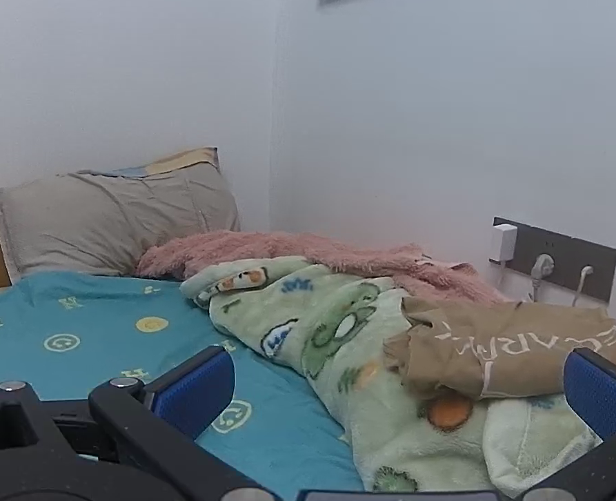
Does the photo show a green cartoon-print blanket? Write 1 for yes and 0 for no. 1
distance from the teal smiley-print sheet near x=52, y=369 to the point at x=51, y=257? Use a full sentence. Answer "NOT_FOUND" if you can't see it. The direct distance between the teal smiley-print sheet near x=52, y=369 and the point at x=51, y=257 works out to 44.5 centimeters.
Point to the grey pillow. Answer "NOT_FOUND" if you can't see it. x=114, y=217
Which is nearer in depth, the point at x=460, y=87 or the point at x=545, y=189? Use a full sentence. In this photo, of the point at x=460, y=87 and the point at x=545, y=189, the one closer to the camera is the point at x=545, y=189.
